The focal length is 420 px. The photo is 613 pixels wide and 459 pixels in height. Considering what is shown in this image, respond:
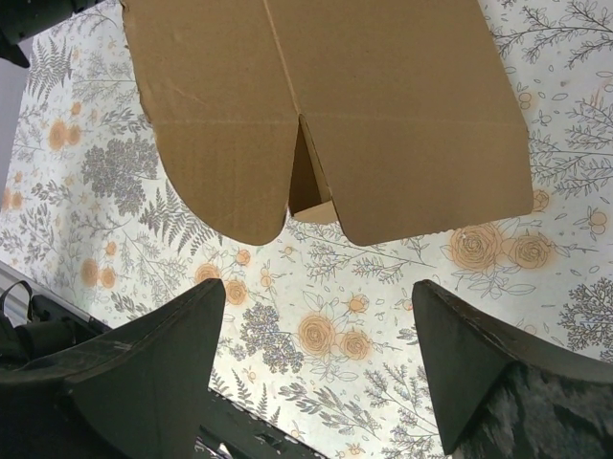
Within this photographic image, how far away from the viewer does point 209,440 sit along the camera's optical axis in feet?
1.517

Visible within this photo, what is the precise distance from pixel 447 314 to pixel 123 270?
519mm

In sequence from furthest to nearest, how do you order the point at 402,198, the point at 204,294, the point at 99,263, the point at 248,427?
the point at 99,263 → the point at 248,427 → the point at 402,198 → the point at 204,294

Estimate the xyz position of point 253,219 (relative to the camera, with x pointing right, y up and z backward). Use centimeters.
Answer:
(-2.2, 0.4, -17.2)

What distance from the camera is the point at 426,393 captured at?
1.152ft

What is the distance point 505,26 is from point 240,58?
27.4 cm

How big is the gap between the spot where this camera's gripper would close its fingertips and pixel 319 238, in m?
0.260

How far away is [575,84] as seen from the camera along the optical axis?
30.8cm

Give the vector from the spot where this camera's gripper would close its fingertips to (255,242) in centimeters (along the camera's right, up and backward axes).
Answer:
(-2.6, 1.5, -2.8)

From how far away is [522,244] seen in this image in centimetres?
32.1

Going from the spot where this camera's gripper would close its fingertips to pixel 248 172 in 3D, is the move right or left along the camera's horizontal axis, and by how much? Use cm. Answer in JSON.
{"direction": "left", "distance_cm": 2.7}

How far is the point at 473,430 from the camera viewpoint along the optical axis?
0.292 ft

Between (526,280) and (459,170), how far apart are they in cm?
14.8

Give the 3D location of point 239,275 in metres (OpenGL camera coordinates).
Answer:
(-0.072, -0.051, -0.454)

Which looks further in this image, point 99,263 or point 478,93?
point 99,263

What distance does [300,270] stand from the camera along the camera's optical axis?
1.370 ft

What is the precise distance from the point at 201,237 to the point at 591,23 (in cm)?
41.5

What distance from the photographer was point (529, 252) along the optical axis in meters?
0.318

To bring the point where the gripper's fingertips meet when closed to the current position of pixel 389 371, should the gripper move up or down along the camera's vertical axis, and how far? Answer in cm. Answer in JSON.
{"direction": "down", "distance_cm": 10.8}

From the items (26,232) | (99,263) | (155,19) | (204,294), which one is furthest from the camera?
(26,232)

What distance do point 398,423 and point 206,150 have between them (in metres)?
0.314

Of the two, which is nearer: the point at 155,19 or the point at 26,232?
the point at 155,19

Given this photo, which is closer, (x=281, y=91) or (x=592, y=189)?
(x=281, y=91)

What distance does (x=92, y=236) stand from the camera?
57.9 centimetres

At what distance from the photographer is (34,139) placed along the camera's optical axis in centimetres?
65.9

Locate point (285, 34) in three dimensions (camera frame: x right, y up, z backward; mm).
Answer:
(-9, 83, -178)

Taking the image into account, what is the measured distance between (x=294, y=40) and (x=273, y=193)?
6.8 centimetres
